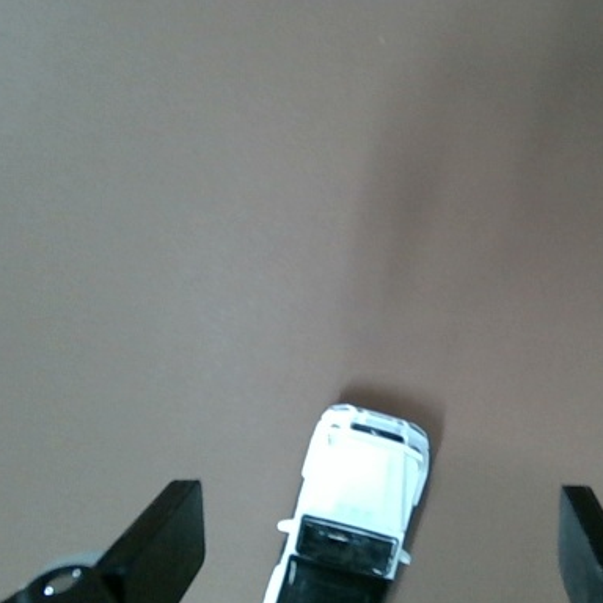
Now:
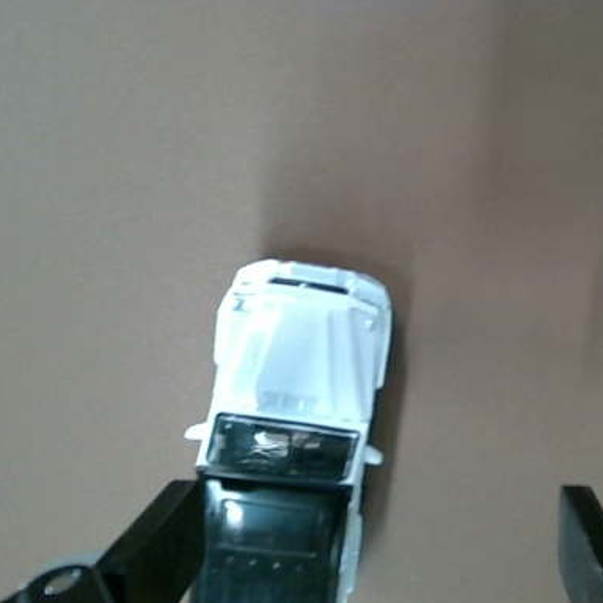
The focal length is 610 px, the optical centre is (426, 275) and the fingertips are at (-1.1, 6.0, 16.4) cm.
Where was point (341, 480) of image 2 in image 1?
[384, 575]
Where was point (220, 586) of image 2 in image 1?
out of view
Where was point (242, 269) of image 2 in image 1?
[330, 409]
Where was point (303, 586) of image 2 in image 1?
out of view
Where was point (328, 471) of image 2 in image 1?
[375, 565]
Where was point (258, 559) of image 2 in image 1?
out of view
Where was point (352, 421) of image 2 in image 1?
[394, 531]
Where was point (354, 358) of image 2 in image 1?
[401, 488]
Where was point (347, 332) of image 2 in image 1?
[400, 470]
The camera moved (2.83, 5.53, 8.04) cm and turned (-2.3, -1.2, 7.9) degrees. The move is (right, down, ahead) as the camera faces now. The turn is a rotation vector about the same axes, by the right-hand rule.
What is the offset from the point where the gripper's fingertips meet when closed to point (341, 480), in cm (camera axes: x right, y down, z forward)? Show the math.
In image 1: (384, 575)
Lens distortion: small
Without the rotation = (384, 575) rotated by (2.3, 1.2, -7.9) degrees = (437, 547)
Parallax in x = 437 - 341 = 96 px
Pixels from centre = 437 - 426 = 11 px
Depth = (focal length * move right - pixels from centre * move ahead) / parallax = (610 * 2.83 - 11 * 8.04) / 96 = (1726.3 - 88.44) / 96 = 1637.86 / 96 = 17.1 cm
Right of the camera = (x - centre x) * depth / focal length = (341 - 426) * 17.1 / 610 = -2.4 cm
Down from the camera = (y - centre y) * depth / focal length = (480 - 275) * 17.1 / 610 = 5.7 cm
Offset = (right, down, depth) - fingertips = (-2.4, 5.7, 17.1) - (-1.1, 6.0, 16.4) = (-1.3, -0.3, 0.7) cm
Would closing now pinch that exact spot? maybe
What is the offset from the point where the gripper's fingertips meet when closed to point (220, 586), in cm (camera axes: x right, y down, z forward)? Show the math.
In image 1: out of view, so can't triangulate
Estimated depth ~ 16.9 cm
Right of the camera = (x - centre x) * depth / focal length = (220 - 426) * 16.9 / 610 = -5.7 cm
Down from the camera = (y - centre y) * depth / focal length = (586 - 275) * 16.9 / 610 = 8.6 cm
Offset = (right, down, depth) - fingertips = (-5.7, 8.6, 16.9) - (-1.1, 6.0, 16.4) = (-4.6, 2.6, 0.5) cm
Would closing now pinch that exact spot? no
